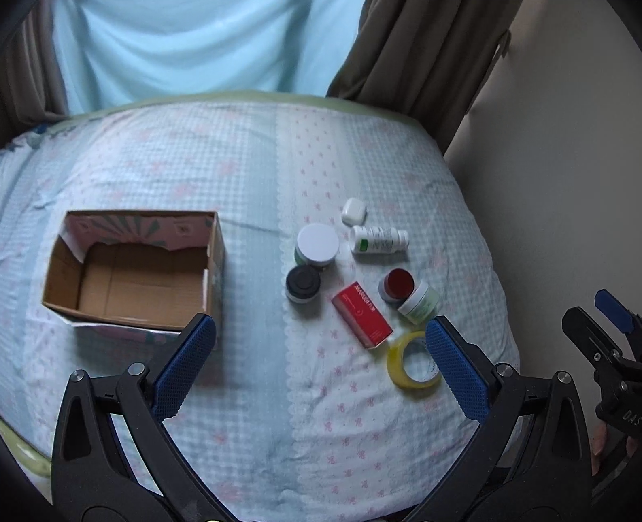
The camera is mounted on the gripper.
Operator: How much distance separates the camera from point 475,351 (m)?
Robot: 0.081
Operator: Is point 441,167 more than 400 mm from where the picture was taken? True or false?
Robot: true
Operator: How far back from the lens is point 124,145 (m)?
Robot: 0.447
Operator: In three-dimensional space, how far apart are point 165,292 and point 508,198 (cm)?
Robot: 89.8
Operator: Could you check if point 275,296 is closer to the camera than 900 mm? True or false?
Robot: true
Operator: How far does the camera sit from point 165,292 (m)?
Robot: 0.351
